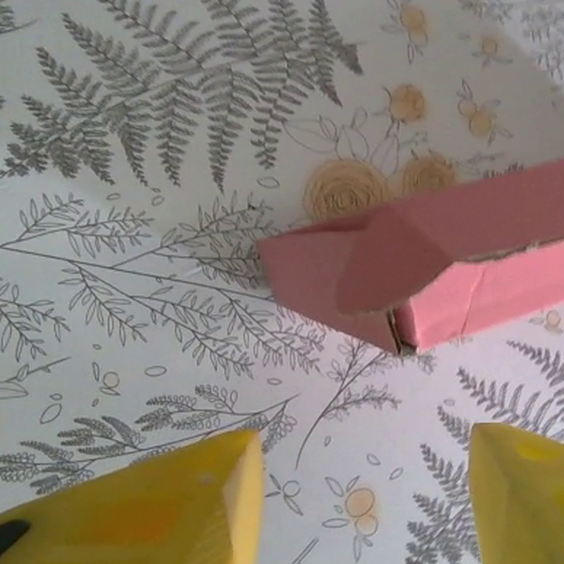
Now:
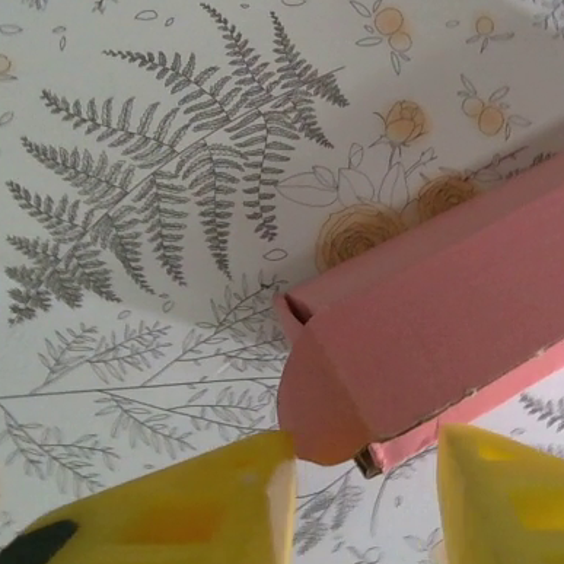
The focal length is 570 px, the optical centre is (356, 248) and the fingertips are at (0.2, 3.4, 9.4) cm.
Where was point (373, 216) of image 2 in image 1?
[363, 174]
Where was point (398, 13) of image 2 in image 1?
[421, 14]
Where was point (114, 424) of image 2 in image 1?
[74, 297]
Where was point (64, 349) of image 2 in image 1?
[47, 212]
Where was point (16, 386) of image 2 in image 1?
out of view
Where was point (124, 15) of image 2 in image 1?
out of view
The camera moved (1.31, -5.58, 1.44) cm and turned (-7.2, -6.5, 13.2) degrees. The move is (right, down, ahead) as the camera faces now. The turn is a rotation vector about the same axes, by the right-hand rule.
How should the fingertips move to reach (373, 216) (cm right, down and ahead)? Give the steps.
In image 1: (363, 174)
Lens distortion: small
With the camera's turn undone = (363, 174) rotated by (7.2, 6.5, -13.2) degrees = (402, 92)
Shift in y = 92 - 216 = -124 px
Pixels from centre = 92 - 248 = -156 px
Depth = (focal length * move down - pixels from centre * move ahead) / shift = (570 * (-5.58) - (-156) * 1.44) / (-124) = (-3180.6 - (-224.64)) / (-124) = -2955.96 / (-124) = 23.8 cm
Right of the camera = (x - centre x) * depth / focal length = (373 - 356) * 23.8 / 570 = 0.7 cm
Down from the camera = (y - centre y) * depth / focal length = (216 - 248) * 23.8 / 570 = -1.3 cm
Offset = (right, down, depth) - fingertips = (0.7, -1.3, 23.8) - (0.2, 3.4, 9.4) = (0.5, -4.7, 14.4) cm
Would closing now pinch that exact spot? no
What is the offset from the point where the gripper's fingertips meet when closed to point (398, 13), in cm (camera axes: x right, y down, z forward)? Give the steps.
In image 1: (421, 14)
Lens distortion: small
With the camera's turn undone = (421, 14) rotated by (7.2, 6.5, -13.2) degrees = (425, -96)
Shift in y = -96 - 13 = -109 px
Pixels from centre = -96 - 248 = -344 px
Depth = (focal length * move down - pixels from centre * move ahead) / shift = (570 * (-5.58) - (-344) * 1.44) / (-109) = (-3180.6 - (-495.36)) / (-109) = -2685.24 / (-109) = 24.6 cm
Right of the camera = (x - centre x) * depth / focal length = (398 - 356) * 24.6 / 570 = 1.8 cm
Down from the camera = (y - centre y) * depth / focal length = (13 - 248) * 24.6 / 570 = -10.1 cm
Offset = (right, down, depth) - fingertips = (1.8, -10.1, 24.6) - (0.2, 3.4, 9.4) = (1.6, -13.5, 15.2) cm
Would closing now pinch that exact spot? no
